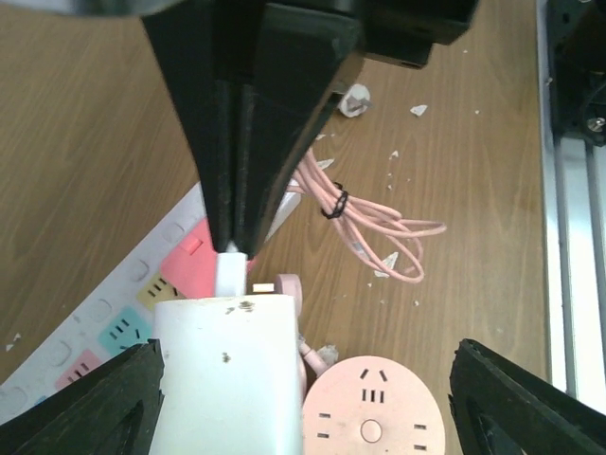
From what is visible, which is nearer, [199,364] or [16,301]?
[199,364]

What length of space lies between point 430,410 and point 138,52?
1.571 ft

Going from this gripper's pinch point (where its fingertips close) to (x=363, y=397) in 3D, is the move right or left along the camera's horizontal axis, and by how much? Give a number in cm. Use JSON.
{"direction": "right", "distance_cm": 4.3}

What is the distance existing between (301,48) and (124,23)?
49.4 cm

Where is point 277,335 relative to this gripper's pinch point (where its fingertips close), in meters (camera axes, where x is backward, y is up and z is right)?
(-0.003, 0.007, -0.007)

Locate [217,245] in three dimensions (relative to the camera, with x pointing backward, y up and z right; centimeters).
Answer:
(-12.3, -0.5, -2.8)

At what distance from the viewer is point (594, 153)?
362mm

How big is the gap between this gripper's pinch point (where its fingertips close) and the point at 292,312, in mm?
15

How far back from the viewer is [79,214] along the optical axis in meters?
0.36

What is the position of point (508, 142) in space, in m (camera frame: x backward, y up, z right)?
(-0.368, 0.089, 0.207)

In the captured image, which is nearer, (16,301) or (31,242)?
(16,301)

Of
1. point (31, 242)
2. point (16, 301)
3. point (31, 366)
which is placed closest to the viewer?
point (31, 366)

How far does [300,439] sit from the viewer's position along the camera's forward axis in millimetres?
94

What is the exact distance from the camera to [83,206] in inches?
14.39

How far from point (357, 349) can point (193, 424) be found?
0.756 ft

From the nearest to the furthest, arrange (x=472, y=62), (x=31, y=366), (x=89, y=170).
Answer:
1. (x=31, y=366)
2. (x=89, y=170)
3. (x=472, y=62)

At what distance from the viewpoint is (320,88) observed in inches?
3.28

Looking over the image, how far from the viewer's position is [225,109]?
0.312 feet

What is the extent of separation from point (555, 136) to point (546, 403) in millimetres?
392

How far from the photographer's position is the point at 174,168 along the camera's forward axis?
376mm

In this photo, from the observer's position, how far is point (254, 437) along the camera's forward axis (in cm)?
8.7

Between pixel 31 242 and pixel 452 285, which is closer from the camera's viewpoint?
pixel 452 285

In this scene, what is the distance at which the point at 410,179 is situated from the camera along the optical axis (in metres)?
0.36

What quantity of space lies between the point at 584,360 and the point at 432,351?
0.12 meters

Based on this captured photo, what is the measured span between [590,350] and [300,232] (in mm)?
255

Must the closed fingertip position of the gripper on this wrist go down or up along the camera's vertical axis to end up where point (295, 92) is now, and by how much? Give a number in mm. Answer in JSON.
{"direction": "up", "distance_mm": 66}

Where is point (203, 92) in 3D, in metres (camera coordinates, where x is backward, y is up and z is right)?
(-0.092, 0.034, -0.024)
